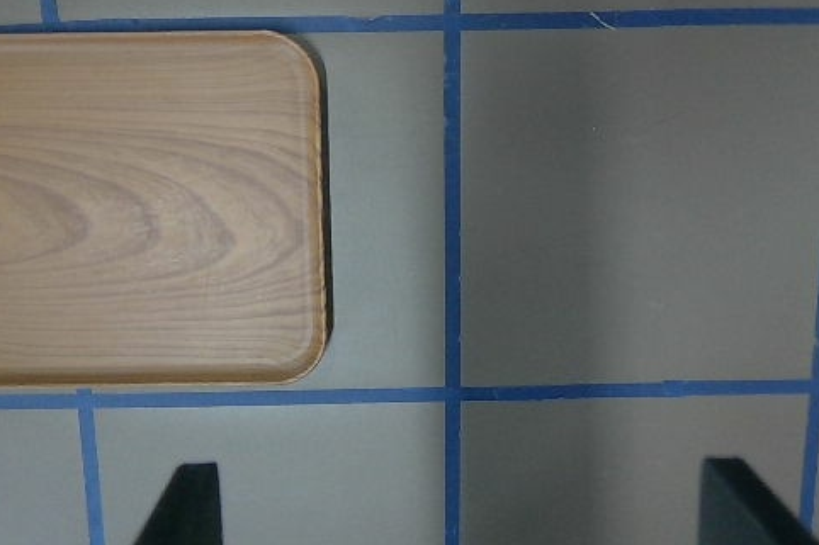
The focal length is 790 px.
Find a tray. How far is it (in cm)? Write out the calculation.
Position in the image: (80, 207)
Edge pixels: (83, 35), (86, 383)
Size in the image = √((86 - 83)² + (383 - 35)²) = 348 px
Actual size ≈ 22.4 cm
Depth = focal length × actual size / size in the image = 790 × 22.4 / 348 = 50.9 cm
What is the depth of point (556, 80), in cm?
48.4
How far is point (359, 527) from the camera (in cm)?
53.7
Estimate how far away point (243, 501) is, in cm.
53.3
